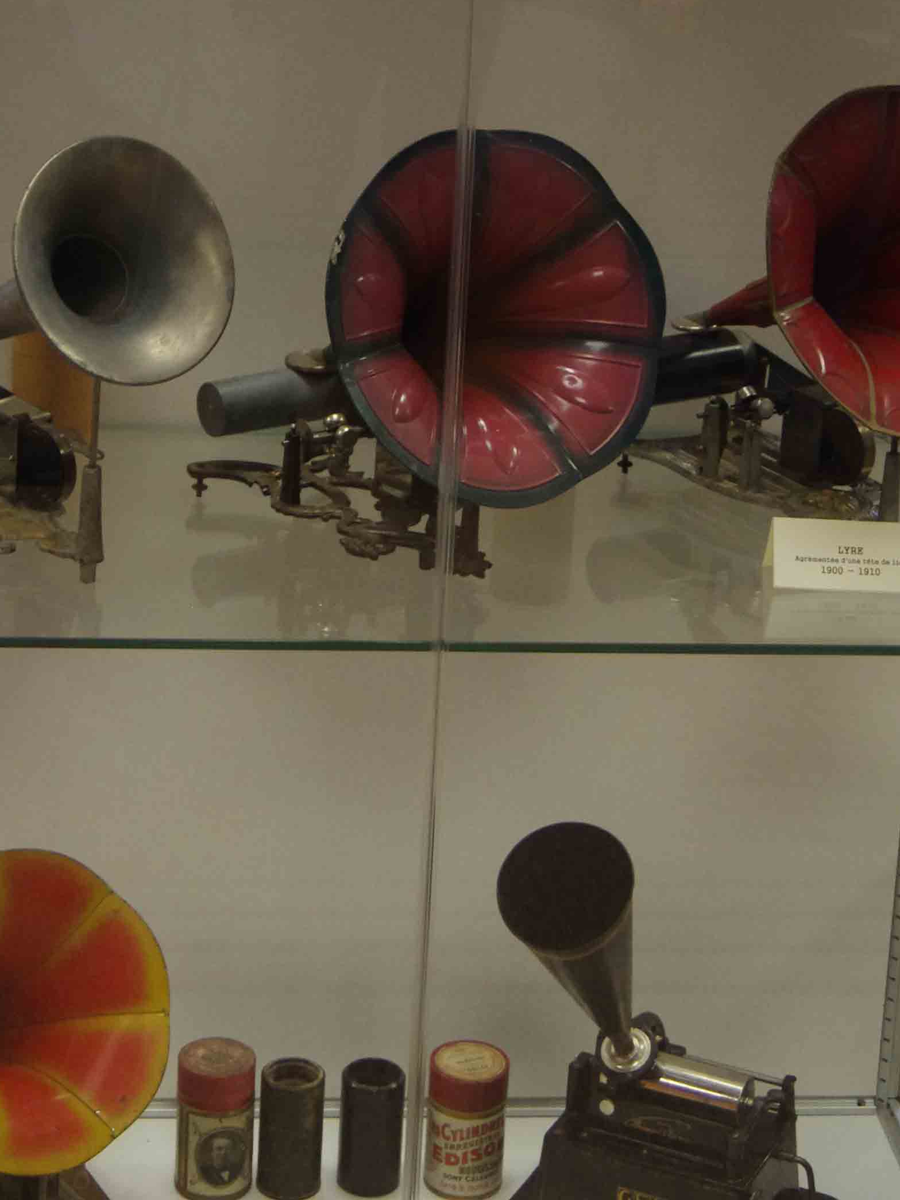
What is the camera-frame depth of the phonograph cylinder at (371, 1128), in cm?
244.5
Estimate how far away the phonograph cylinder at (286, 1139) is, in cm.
243.3
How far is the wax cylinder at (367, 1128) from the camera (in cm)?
244.5
